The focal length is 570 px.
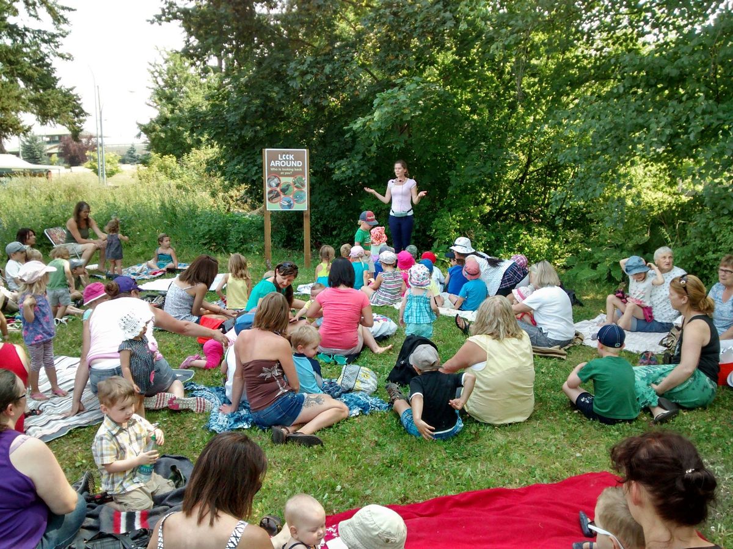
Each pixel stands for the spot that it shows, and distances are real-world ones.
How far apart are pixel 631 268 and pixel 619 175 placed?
4.92 ft

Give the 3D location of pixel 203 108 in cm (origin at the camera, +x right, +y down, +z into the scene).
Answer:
(-396, -404, 1393)

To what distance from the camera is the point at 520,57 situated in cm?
1017

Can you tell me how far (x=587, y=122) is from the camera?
762cm

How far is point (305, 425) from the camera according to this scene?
4.73 metres

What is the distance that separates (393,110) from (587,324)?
5349 mm

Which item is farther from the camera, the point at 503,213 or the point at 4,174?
the point at 4,174

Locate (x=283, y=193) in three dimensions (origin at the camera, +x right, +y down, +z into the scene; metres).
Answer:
(-1.66, -1.63, 11.53)

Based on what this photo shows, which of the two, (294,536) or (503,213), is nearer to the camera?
(294,536)

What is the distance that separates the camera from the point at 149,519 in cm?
351

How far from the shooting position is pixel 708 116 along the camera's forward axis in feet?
21.7

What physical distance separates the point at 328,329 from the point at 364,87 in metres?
7.37

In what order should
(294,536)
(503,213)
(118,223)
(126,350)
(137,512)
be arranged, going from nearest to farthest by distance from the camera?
(294,536)
(137,512)
(126,350)
(118,223)
(503,213)

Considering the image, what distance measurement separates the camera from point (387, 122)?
10914mm

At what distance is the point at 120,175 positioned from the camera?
108 ft

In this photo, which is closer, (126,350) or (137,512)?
(137,512)

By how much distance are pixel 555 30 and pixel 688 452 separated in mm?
8639

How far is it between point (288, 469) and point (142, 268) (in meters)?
8.00

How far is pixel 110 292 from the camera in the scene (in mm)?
5105

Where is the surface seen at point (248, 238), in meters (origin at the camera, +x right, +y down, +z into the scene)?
(-2.75, -0.85, 13.36)

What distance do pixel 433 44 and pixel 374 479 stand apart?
31.7ft

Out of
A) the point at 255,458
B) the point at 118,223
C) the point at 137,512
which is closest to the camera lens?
the point at 255,458

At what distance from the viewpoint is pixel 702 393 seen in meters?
5.09
